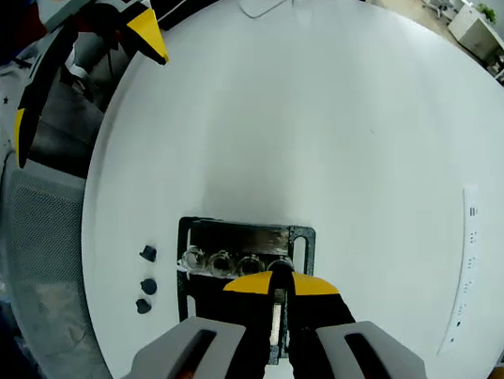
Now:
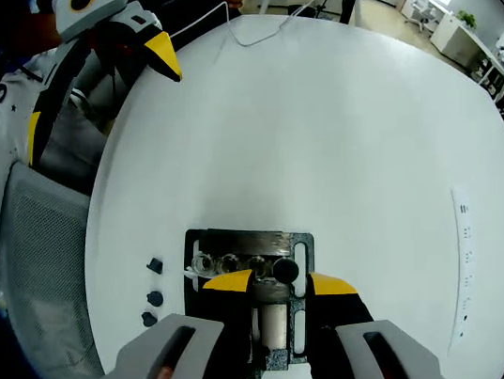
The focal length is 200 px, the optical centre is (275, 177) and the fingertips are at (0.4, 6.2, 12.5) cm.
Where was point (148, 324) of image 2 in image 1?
[142, 311]
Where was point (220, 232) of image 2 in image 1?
[214, 225]
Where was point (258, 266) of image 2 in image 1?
[253, 266]
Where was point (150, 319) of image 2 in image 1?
[144, 306]
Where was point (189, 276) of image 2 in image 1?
[180, 270]
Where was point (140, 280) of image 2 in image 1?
[133, 267]
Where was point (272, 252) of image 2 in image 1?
[269, 251]
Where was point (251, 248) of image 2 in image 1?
[246, 246]
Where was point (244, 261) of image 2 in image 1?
[239, 259]
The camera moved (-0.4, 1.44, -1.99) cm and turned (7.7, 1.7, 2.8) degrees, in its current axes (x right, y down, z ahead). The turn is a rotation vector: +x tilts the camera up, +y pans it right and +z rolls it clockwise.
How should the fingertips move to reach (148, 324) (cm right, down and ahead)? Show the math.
In image 1: (142, 311)
Lens distortion: too large to triangulate
Estimated depth ≈ 14.5 cm
Right of the camera ≈ -14.5 cm
Down from the camera ≈ 16.6 cm
From the fingertips = (right, down, depth) - fingertips = (-14.5, 16.6, 14.5) - (0.4, 6.2, 12.5) = (-14.9, 10.4, 2.0) cm
Between the fingers? no
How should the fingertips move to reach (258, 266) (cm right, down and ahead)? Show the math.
In image 1: (253, 266)
Lens distortion: small
Without the rotation = (253, 266) rotated by (-7.7, -1.7, -2.8) degrees = (251, 302)
Parallax in y = 302 - 266 = 36 px
Pixels from centre = 302 - 177 = 125 px
Depth = (focal length * move down - pixels from centre * move ahead) / parallax = (200 * 1.44 - 125 * (-1.99)) / 36 = (288 - (-248.75)) / 36 = 536.75 / 36 = 14.9 cm
Right of the camera ≈ -1.4 cm
Down from the camera ≈ 7.1 cm
From the fingertips = (right, down, depth) - fingertips = (-1.4, 7.1, 14.9) - (0.4, 6.2, 12.5) = (-1.8, 0.9, 2.4) cm
Between the fingers? no
